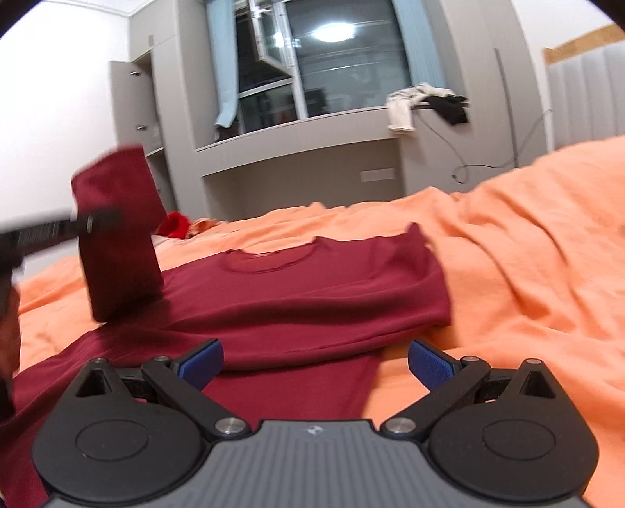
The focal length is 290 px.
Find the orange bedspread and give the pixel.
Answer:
(x=527, y=274)
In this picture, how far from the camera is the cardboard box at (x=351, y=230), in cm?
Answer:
can't see any cardboard box
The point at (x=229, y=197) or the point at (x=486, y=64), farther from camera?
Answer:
the point at (x=229, y=197)
